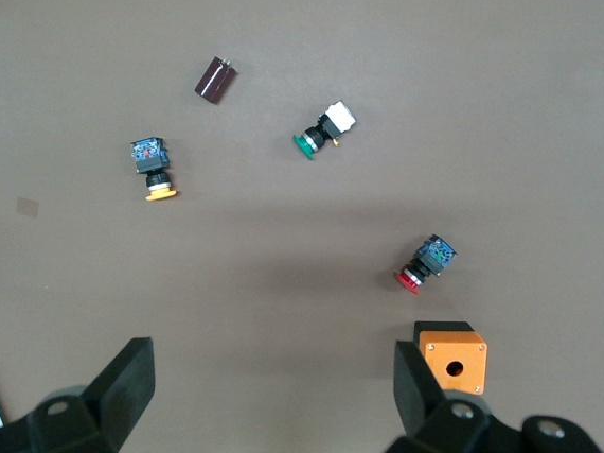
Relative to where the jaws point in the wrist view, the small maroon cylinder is 17.5 cm up.
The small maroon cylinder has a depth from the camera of 50.7 cm.
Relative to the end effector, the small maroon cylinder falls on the left.
